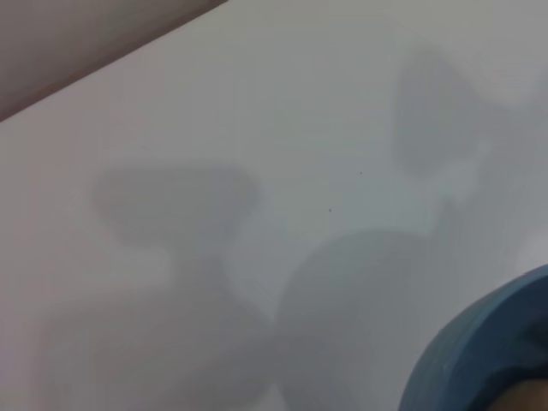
### Taking point x=378, y=281 as the closer one, how much farther is point x=528, y=118? [cm] No need to be exact. Say it as you would aloud.
Five centimetres.

### Quick check: how far is point x=49, y=122 from point x=123, y=256? [cm] No need to be exact. Say it as you would aloud.
Eleven centimetres.

### Determine whether point x=265, y=92 is positioned at a distance of less than 20 centimetres from the camera.
No.

